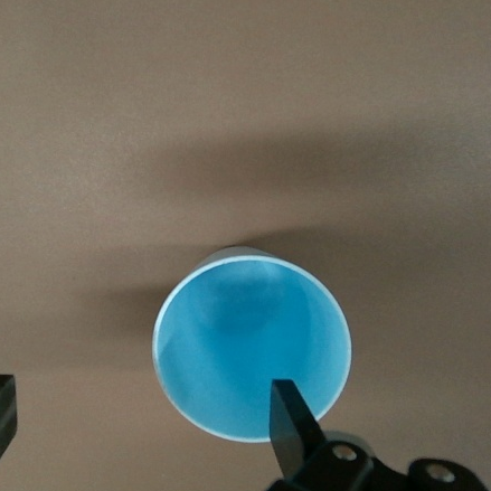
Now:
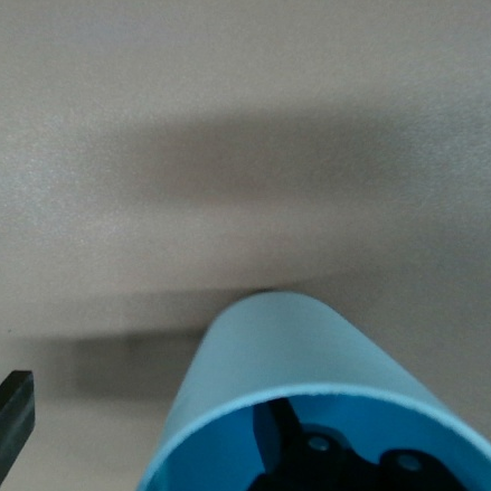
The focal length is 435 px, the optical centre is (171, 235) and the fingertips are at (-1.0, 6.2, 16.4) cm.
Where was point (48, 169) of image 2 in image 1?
[103, 170]
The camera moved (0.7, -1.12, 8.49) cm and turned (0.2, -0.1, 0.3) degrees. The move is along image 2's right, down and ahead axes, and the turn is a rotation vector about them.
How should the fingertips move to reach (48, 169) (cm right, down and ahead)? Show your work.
Match in image 1: (103, 170)
Lens distortion: small
Without the rotation = (103, 170) rotated by (-0.2, 0.1, -0.3) degrees = (103, 172)
Shift in x = 103 − 48 = 55 px
Pixels from centre = 103 − 171 = -68 px
Depth = (focal length × move right − pixels from centre × move ahead) ÷ shift = (435 × 0.7 − (-68) × 8.49) ÷ 55 = (304.5 − (-577.32)) ÷ 55 = 881.82 ÷ 55 = 16.0 cm
Right of the camera = (x − centre x) × depth ÷ focal length = (48 − 171) × 16.0 ÷ 435 = -4.5 cm
Down from the camera = (y − centre y) × depth ÷ focal length = (169 − 235) × 16.0 ÷ 435 = -2.4 cm
From the fingertips = (right, down, depth) − fingertips = (-4.5, -2.4, 16.0) − (-1.0, 6.2, 16.4) = (-3.5, -8.6, -0.4) cm
Would the fingertips close on that exact spot? no
